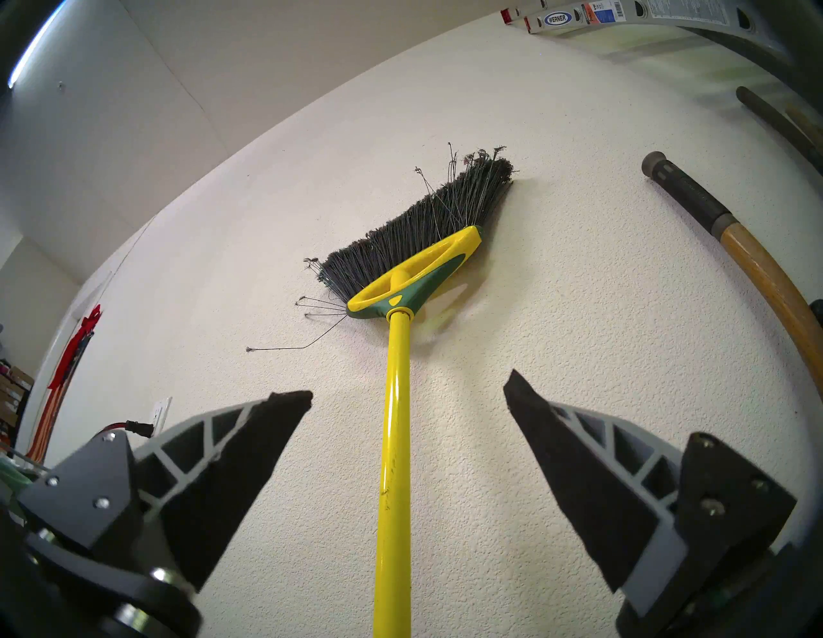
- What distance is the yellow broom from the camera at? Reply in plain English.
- It's about 44 cm away.
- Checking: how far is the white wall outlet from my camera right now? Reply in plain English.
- I'd estimate 62 cm.
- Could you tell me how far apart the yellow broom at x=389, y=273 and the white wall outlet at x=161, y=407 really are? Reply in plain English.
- Around 61 cm.
